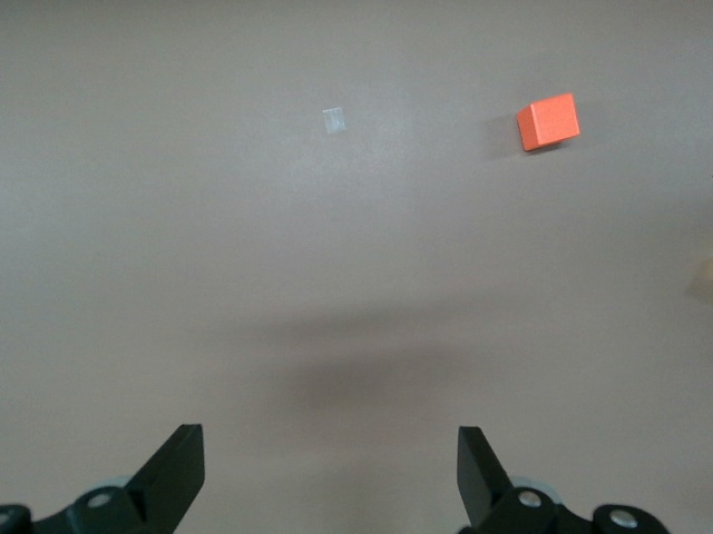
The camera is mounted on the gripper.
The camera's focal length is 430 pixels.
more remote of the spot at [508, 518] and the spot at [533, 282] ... The spot at [533, 282].
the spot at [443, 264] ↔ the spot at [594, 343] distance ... 23.1 centimeters.
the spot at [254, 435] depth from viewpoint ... 59.7 centimeters.
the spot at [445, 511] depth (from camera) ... 60.7 centimeters.
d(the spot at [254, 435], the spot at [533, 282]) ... 43.2 centimeters.
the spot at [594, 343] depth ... 57.7 centimeters.
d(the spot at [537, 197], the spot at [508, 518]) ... 52.0 centimeters.
